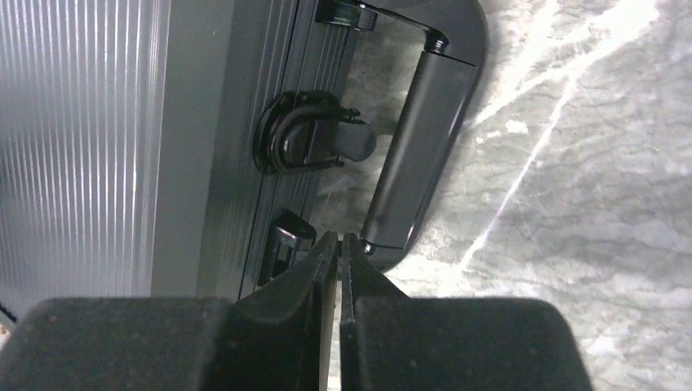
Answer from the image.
### How should I move, left or right, to get my gripper in line with the black latch at (x=311, y=133)?
left

### Is the handle left or right of the gripper, and by how much?
4.2 cm to the right

### Estimate how far from the lens the handle is.
12.9 cm

